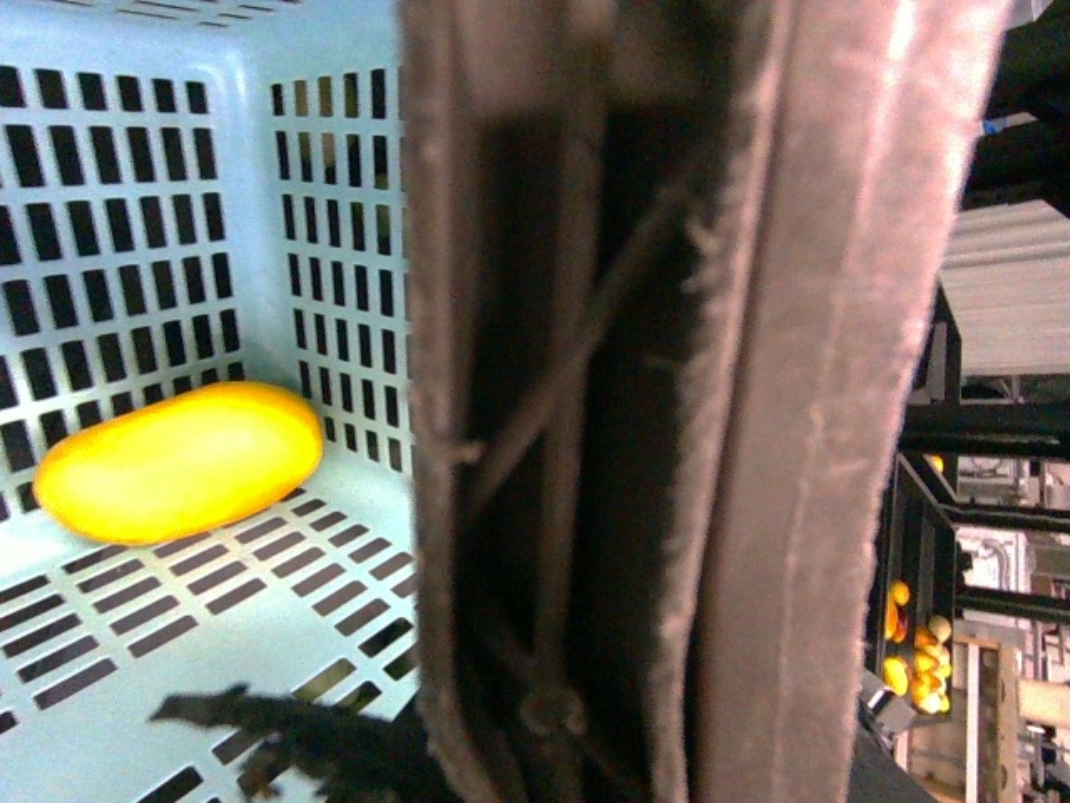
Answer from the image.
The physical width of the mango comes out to 5.9cm.
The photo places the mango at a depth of 26.9cm.
